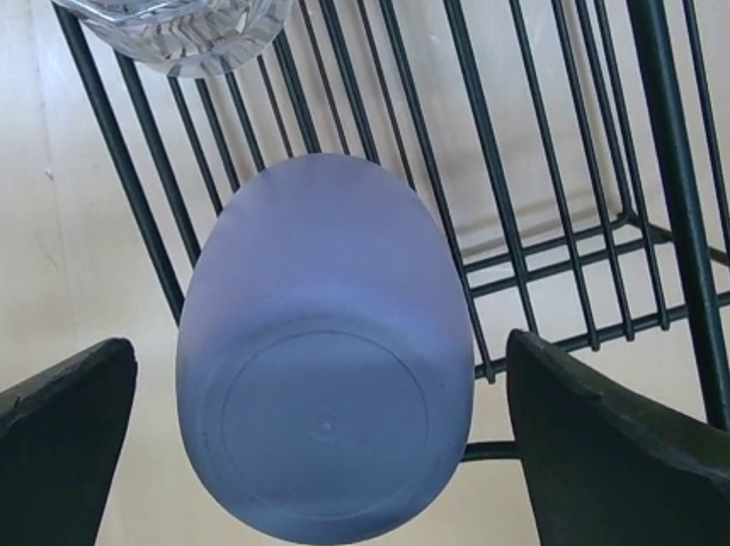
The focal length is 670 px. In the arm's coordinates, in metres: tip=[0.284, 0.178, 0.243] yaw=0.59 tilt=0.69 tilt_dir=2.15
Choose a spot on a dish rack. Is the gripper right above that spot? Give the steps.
Dish rack: at (506, 21)
Spot straight below the gripper: (318, 350)
Gap right in the image ≈ 0.090 m
Gap up in the image ≈ 0.104 m
Image right, in the arm's axes = (cos(yaw), sin(yaw)) = (cos(0.59), sin(0.59)) = (0.831, 0.556)
Image up, in the arm's axes = (-sin(yaw), cos(yaw)) = (-0.556, 0.831)
Move = gap right × image right + gap up × image up = 0.090 × (0.831, 0.556) + 0.104 × (-0.556, 0.831) = (0.017, 0.136) m
Target = tip + move = (0.284, 0.178) + (0.017, 0.136) = (0.301, 0.314) m
Length of the move = √(0.017² + 0.136²) = 0.137 m
Lined up (within 0.02 m)? 0.137 ≥ 0.02, so no
